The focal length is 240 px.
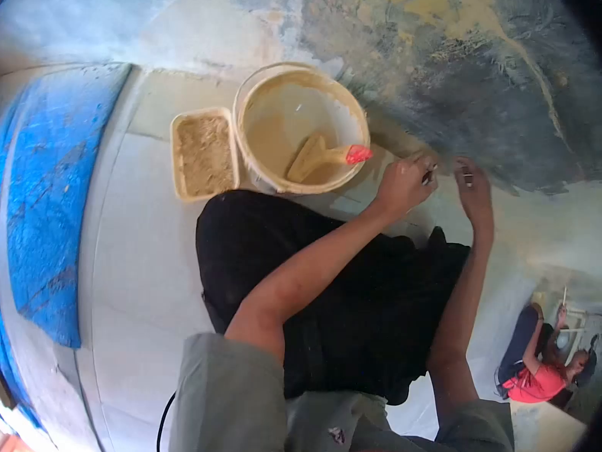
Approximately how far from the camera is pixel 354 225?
0.351 meters

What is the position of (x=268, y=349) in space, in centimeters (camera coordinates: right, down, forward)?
(-3.0, 12.3, 20.9)

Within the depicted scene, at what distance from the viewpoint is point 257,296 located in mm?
281

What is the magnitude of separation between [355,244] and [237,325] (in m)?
0.199

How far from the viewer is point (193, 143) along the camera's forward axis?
403 millimetres

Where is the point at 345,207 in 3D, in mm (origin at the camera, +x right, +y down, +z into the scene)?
(93, -40, 491)

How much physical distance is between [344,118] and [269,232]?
0.743ft

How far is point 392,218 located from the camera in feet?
1.116

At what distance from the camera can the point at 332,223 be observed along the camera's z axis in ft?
1.169

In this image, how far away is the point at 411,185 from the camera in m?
0.332

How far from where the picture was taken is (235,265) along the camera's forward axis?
0.308 metres

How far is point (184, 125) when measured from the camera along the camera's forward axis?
0.383 metres

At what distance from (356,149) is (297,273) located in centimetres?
18.6

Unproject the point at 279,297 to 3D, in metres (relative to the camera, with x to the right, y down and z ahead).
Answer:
(-0.025, 0.086, 0.273)

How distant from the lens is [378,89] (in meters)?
0.326
